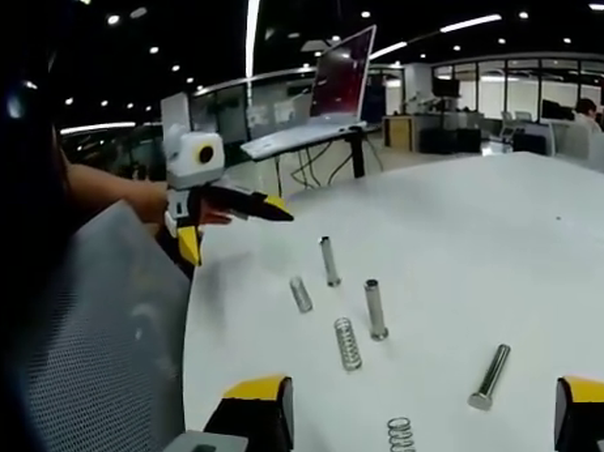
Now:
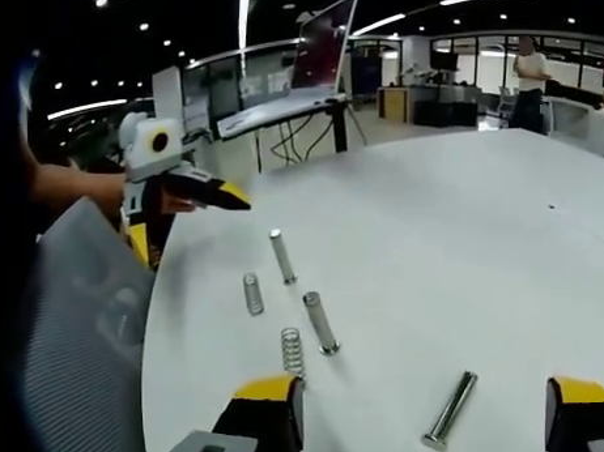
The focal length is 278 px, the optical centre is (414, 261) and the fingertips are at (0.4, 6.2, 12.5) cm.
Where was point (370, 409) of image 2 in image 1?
[421, 380]
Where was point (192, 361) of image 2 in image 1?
[240, 354]
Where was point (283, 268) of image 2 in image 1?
[329, 270]
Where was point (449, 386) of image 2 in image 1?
[486, 356]
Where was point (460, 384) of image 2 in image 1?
[496, 355]
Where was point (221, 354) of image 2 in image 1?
[271, 346]
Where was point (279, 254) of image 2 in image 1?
[326, 257]
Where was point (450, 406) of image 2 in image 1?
[490, 371]
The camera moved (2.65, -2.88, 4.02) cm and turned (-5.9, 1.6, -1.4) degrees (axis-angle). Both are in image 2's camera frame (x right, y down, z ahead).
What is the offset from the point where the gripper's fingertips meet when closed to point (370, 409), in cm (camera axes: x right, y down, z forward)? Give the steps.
Same point in image 1: (421, 380)
Lens distortion: too large to triangulate
Estimated depth ≈ 16.4 cm
Right of the camera ≈ -2.9 cm
Down from the camera ≈ 9.8 cm
Offset = (right, down, depth) - fingertips = (-2.9, 9.8, 16.4) - (0.4, 6.2, 12.5) = (-3.3, 3.6, 3.9) cm
Between the fingers? no
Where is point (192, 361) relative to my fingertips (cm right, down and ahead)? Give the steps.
Same point in image 1: (240, 354)
Lens distortion: too large to triangulate
Estimated depth ≈ 17.7 cm
Right of the camera ≈ -19.8 cm
Down from the camera ≈ 8.9 cm
Offset = (right, down, depth) - fingertips = (-19.8, 8.9, 17.7) - (0.4, 6.2, 12.5) = (-20.2, 2.7, 5.2) cm
Between the fingers? no
